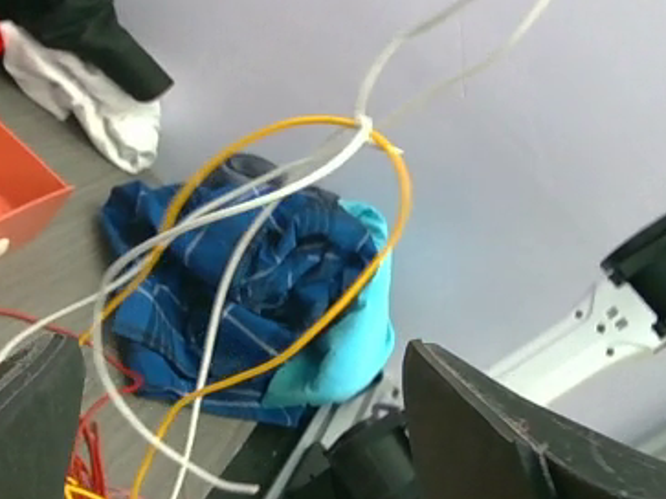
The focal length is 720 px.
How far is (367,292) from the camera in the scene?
697 mm

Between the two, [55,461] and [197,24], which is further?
[197,24]

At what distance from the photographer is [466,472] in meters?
0.107

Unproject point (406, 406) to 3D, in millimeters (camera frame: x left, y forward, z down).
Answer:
(-15, 147, 32)

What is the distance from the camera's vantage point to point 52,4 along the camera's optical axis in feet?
2.259

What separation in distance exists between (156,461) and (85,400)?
74 mm

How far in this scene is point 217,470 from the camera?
23.39 inches

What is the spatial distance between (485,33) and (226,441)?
48.2cm

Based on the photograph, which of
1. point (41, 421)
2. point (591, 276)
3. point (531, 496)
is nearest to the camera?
point (531, 496)

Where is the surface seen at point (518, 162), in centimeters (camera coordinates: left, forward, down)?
(-19.5, 79.0, -9.2)

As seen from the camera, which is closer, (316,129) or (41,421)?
(41,421)

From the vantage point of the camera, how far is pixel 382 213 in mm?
841

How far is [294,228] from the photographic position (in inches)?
26.26

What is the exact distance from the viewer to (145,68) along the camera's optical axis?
731mm

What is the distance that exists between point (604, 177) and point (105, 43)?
528 mm

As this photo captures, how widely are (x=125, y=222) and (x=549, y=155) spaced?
1.451 ft

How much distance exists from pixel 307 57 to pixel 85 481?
1.705ft

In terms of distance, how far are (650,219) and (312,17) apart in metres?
0.414

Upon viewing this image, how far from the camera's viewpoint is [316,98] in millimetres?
823

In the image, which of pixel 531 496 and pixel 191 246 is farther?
pixel 191 246

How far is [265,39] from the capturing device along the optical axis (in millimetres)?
820

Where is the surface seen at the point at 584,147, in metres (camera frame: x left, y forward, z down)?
(-0.256, 0.771, -0.104)

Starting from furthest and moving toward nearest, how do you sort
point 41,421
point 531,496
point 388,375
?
point 388,375 > point 41,421 > point 531,496
